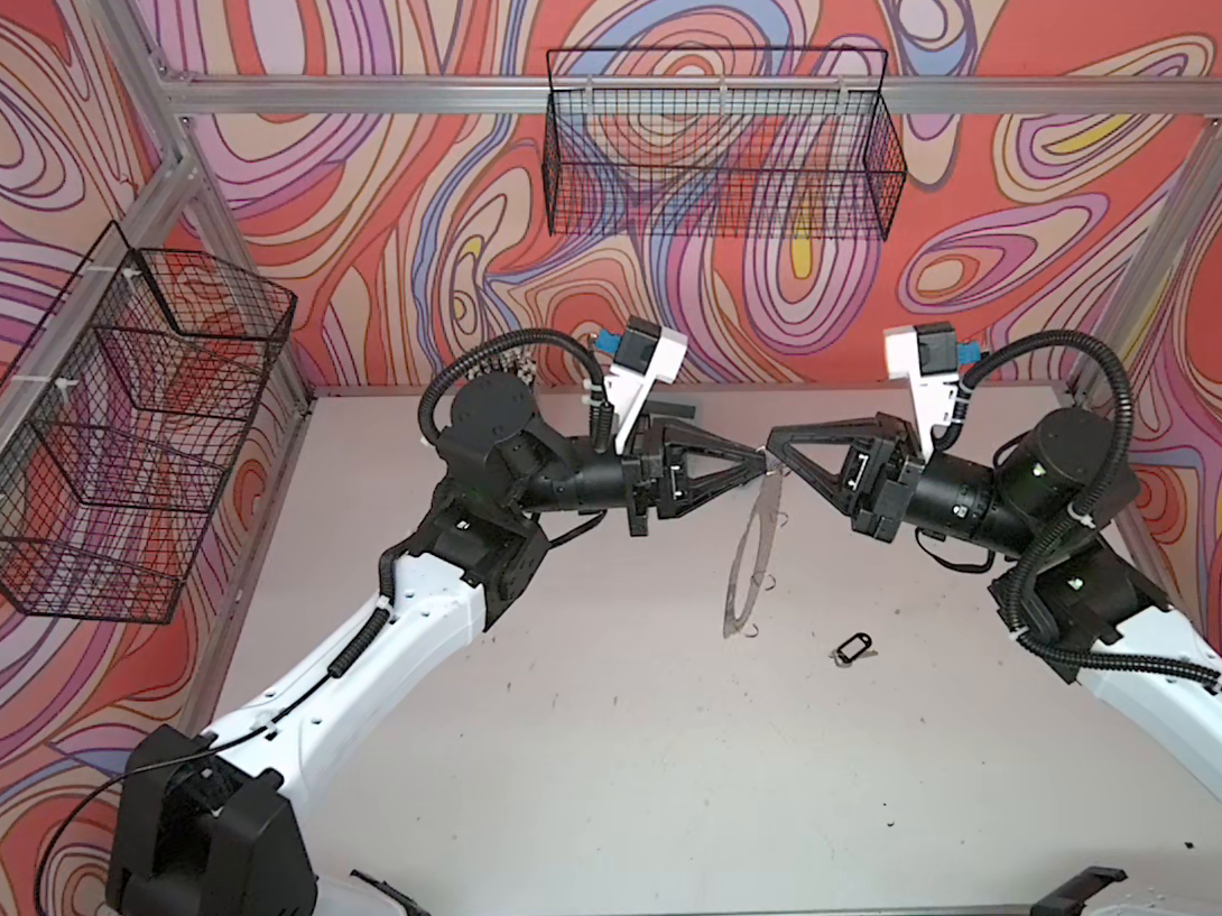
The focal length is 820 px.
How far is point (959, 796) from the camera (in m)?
0.846
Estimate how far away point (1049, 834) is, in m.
0.844
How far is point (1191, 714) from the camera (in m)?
0.478
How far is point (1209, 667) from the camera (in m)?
0.490
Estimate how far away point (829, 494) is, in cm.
59.8
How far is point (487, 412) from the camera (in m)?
0.549
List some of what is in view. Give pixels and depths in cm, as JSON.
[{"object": "black key tag", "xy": [850, 650], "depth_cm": 96.3}]
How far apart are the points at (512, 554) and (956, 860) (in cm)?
57.8
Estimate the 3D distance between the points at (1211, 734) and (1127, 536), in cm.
70.9
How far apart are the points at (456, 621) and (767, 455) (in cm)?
25.2
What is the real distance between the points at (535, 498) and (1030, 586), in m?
0.348
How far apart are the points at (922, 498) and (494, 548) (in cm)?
30.0
